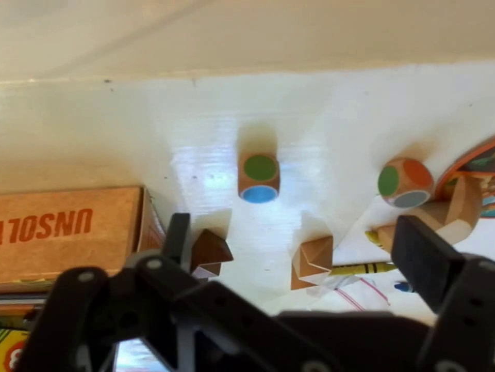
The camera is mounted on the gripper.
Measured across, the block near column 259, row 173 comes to 2.0 cm.
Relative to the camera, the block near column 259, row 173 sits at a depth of 18.2 cm.
